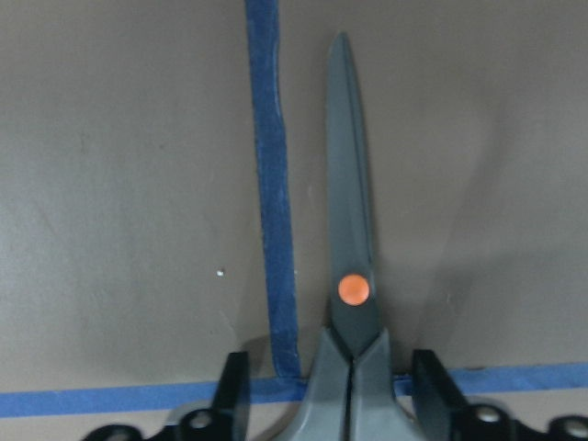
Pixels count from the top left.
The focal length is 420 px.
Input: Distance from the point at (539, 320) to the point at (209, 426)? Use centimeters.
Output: 12 cm
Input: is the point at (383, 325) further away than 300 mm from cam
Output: no
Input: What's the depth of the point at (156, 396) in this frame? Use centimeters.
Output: 16 cm
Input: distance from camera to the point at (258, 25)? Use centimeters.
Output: 13 cm
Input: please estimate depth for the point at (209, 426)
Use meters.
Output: 0.11 m
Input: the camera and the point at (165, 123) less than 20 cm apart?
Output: yes
